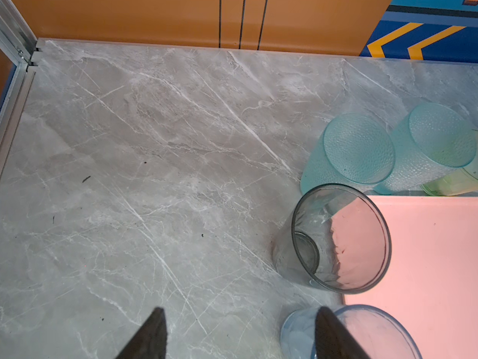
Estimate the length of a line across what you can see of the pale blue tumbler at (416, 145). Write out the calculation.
Physical size ~ 7.3 cm
Edge pixels: (404, 119), (433, 179)
Size in the image = sqrt((433 - 404)**2 + (179 - 119)**2) = 67 px
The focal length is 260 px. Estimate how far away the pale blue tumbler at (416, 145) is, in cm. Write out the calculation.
Depth = focal length * physical size / size in the image = 260 * 7.3 / 67 = 28.3 cm
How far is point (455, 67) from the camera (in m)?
0.495
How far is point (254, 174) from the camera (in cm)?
37.1
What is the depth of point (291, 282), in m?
0.321
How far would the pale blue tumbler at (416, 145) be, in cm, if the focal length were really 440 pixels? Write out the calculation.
Depth = focal length * physical size / size in the image = 440 * 7.3 / 67 = 47.9 cm
